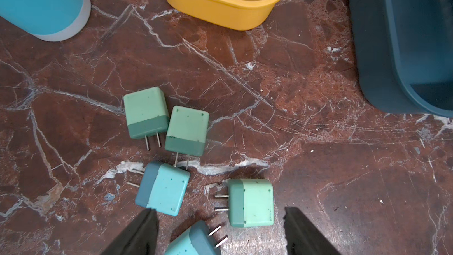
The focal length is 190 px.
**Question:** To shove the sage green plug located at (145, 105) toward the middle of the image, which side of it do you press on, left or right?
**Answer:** left

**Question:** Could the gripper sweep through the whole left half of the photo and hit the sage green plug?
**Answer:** yes

